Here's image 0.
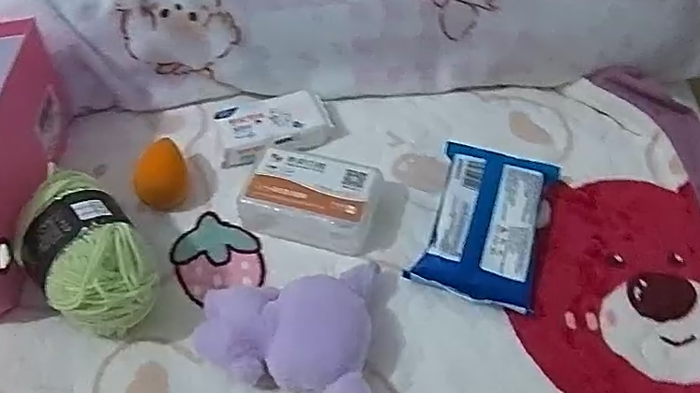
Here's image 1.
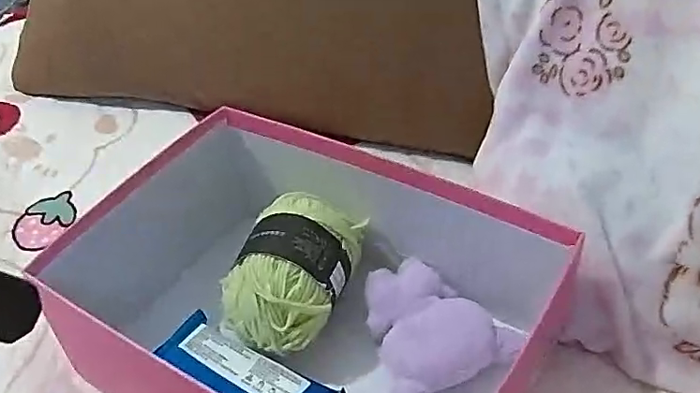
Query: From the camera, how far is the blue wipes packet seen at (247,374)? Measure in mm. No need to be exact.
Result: About 444 mm from the camera.
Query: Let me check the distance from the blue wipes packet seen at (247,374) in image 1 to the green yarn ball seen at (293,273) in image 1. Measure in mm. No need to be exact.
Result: Just about 71 mm.
